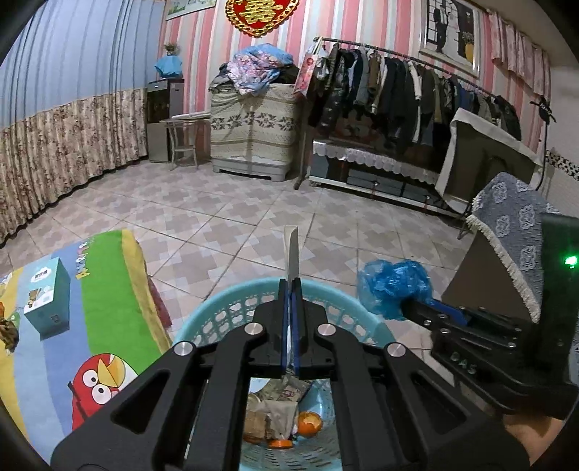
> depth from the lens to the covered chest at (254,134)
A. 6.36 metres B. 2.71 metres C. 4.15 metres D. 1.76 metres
D. 1.76 metres
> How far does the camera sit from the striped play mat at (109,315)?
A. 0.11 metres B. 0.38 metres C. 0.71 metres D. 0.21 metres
D. 0.21 metres
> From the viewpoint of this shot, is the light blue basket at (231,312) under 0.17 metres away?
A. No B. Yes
A. No
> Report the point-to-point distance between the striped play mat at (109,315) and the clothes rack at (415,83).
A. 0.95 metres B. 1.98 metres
B. 1.98 metres
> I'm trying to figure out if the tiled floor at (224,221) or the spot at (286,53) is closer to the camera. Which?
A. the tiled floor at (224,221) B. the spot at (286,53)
A. the tiled floor at (224,221)
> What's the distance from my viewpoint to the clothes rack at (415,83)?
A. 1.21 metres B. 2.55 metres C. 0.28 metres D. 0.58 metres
A. 1.21 metres
